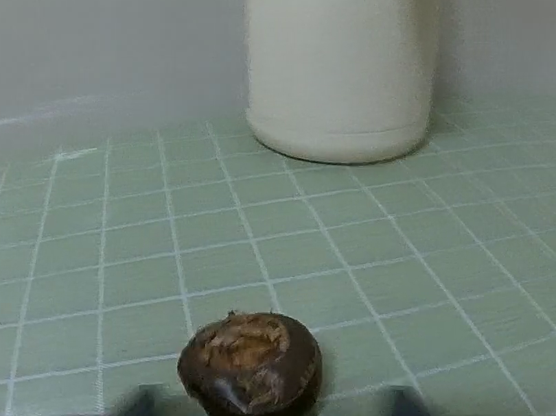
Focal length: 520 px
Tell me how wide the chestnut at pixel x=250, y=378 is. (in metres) 0.042
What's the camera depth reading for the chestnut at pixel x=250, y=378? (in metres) 0.144
